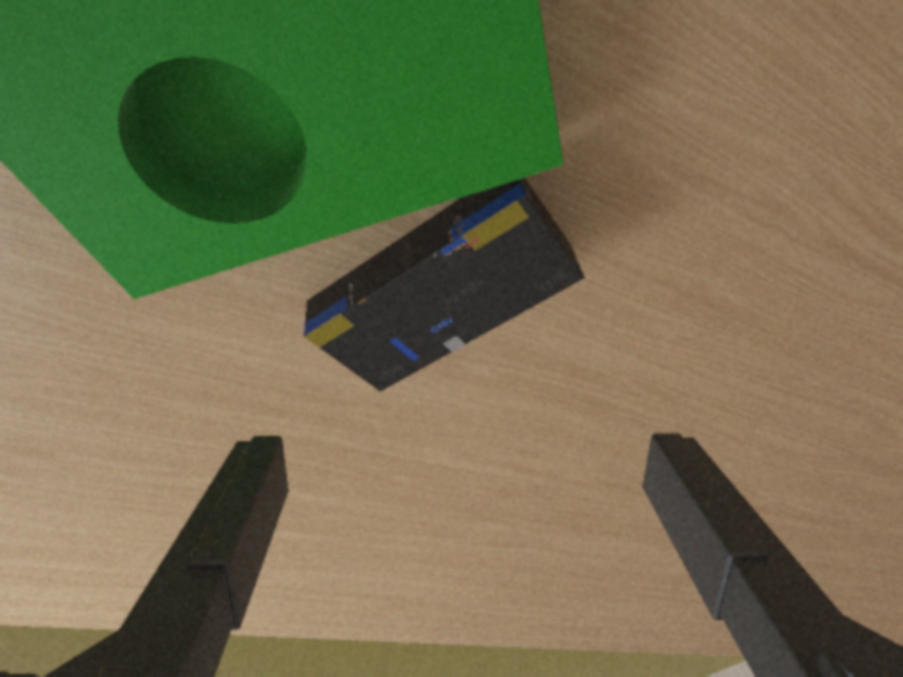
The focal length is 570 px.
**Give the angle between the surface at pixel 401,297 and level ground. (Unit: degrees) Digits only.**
0

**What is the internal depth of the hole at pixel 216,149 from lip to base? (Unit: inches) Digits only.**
0.7

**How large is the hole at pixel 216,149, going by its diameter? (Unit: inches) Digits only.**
1.9

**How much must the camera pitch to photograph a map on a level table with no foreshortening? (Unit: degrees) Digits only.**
46

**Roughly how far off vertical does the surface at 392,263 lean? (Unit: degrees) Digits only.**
0

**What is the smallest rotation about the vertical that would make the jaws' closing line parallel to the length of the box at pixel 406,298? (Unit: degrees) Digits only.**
36

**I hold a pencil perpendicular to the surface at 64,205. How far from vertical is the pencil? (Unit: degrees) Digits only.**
0

